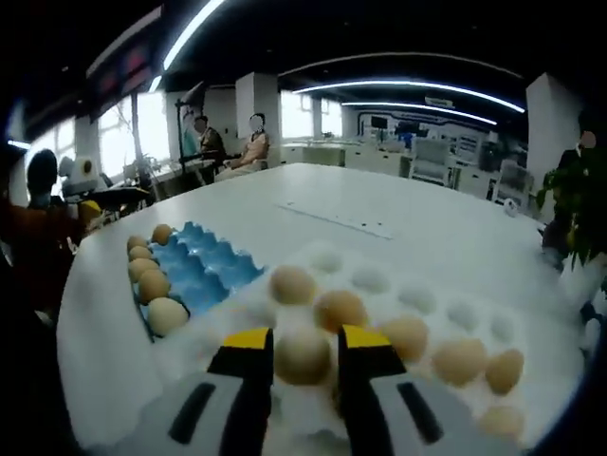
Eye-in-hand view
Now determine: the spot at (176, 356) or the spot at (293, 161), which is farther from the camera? That's the spot at (293, 161).
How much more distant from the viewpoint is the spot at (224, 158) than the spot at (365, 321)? 2.178 m more distance.
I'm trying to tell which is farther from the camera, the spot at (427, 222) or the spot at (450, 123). The spot at (450, 123) is deeper.
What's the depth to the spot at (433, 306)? 0.146 m.
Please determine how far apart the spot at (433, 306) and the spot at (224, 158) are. Around 2.694 m.
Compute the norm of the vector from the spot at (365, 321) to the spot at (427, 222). Around 0.332 m, point to point.
